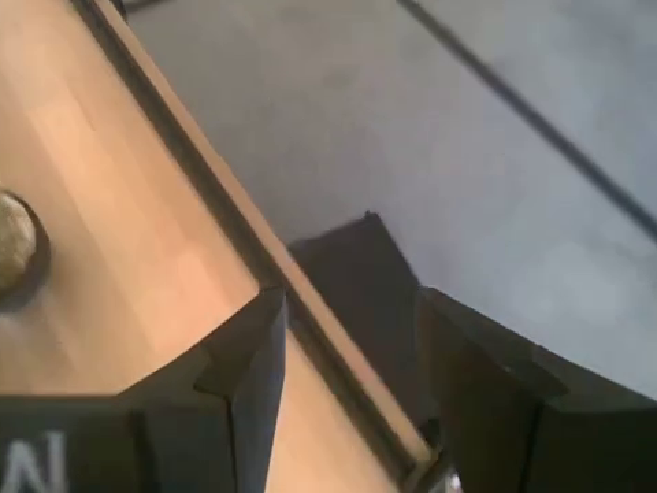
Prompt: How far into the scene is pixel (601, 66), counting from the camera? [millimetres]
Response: 1849 millimetres

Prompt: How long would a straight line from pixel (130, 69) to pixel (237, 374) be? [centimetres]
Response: 48.9 centimetres

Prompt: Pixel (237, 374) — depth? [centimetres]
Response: 6.5 centimetres

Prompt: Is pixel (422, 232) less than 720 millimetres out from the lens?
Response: no

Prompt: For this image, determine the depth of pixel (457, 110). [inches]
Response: 65.2 inches

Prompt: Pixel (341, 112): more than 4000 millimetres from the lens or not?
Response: no

